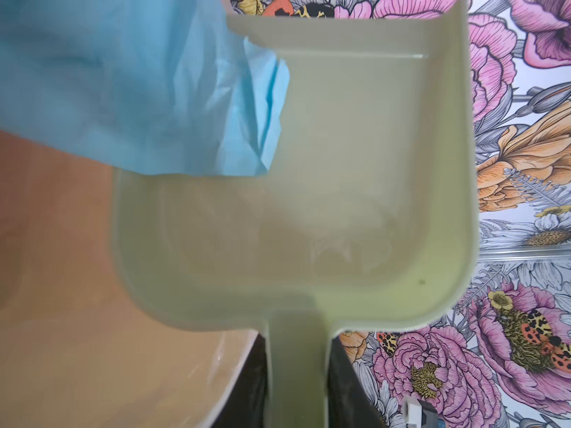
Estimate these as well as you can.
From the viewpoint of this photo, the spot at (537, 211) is 580 millimeters away.
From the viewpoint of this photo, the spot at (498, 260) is 794 millimeters away.
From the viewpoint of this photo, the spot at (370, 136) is 97 millimeters away.
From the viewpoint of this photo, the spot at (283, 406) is 73 millimeters away.
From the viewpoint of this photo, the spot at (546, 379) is 651 millimeters away.
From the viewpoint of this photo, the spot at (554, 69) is 293 millimeters away.
